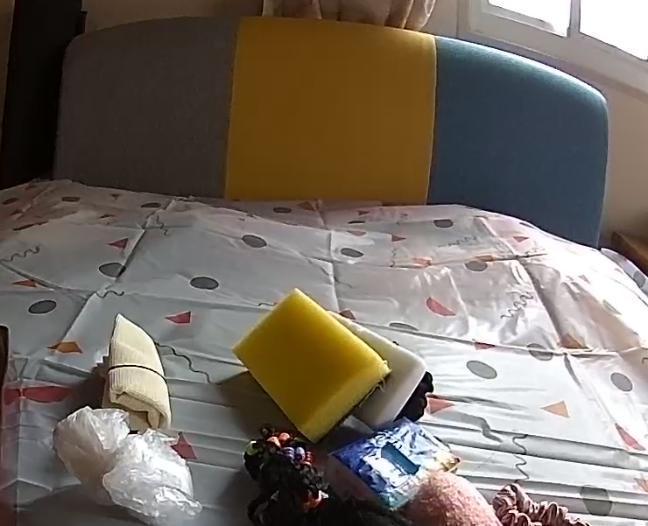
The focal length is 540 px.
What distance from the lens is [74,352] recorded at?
385mm

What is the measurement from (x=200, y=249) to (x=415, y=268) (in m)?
0.264

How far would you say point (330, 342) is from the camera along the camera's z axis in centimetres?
35.2

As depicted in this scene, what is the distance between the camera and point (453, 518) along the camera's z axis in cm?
24.8

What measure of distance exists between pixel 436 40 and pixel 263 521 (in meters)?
0.980

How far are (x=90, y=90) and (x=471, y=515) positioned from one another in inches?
41.56

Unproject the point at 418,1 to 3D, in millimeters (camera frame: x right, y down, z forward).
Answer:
(229, -556, 1035)

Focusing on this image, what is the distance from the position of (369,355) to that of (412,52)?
0.803 metres

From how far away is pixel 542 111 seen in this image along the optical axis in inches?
38.24

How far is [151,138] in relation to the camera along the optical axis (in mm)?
1005

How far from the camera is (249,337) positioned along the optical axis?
15.28 inches

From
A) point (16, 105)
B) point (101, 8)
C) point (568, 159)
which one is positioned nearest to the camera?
point (568, 159)

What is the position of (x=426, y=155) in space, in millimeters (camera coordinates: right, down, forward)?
(196, -205, 984)

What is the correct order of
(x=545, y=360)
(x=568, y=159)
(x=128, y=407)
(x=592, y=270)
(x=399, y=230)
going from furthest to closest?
(x=568, y=159) > (x=399, y=230) > (x=592, y=270) > (x=545, y=360) > (x=128, y=407)

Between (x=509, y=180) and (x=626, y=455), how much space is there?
672mm

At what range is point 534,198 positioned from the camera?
3.233ft

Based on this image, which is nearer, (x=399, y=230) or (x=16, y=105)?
(x=399, y=230)

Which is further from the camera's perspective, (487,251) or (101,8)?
(101,8)

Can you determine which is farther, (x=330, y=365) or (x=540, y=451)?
(x=540, y=451)

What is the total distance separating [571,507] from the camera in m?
0.322

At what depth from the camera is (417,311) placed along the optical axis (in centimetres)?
57.7

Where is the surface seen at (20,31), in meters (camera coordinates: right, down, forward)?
(-0.639, -0.597, 1.051)

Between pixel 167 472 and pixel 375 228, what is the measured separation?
2.049ft
